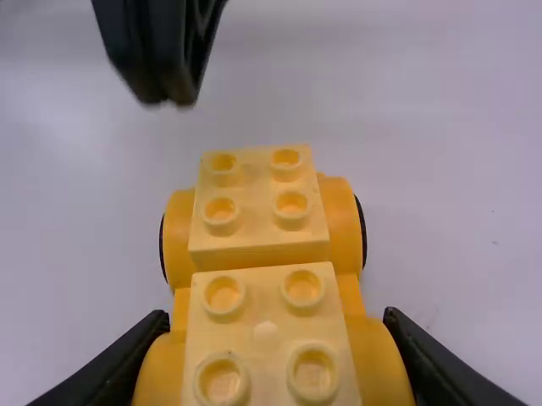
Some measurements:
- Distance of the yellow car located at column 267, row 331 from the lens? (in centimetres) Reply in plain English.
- The camera is separated from the yellow car located at column 267, row 331 by 6.4 cm.
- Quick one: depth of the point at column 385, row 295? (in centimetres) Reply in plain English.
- Measured from the camera, the point at column 385, row 295 is 10.9 cm away.
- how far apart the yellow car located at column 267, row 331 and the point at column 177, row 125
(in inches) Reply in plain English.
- The yellow car located at column 267, row 331 and the point at column 177, row 125 are 5.4 in apart.
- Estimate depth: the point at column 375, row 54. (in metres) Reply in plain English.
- The point at column 375, row 54 sits 0.210 m from the camera.
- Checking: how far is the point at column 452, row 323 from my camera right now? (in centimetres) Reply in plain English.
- The point at column 452, row 323 lies at roughly 10.3 cm from the camera.
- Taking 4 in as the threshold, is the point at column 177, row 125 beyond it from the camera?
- Yes.
